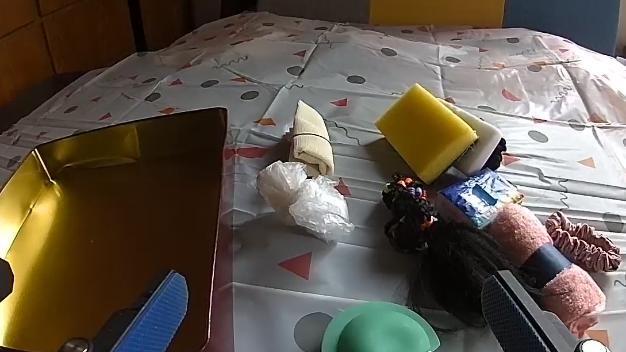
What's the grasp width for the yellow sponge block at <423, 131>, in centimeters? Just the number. 7
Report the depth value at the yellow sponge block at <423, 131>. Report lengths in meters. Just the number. 0.34
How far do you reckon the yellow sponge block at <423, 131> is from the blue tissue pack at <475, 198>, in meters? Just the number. 0.09
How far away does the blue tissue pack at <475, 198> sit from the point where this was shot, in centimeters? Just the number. 29
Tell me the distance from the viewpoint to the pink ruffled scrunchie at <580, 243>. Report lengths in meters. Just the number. 0.26
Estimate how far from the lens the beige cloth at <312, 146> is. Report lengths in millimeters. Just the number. 334
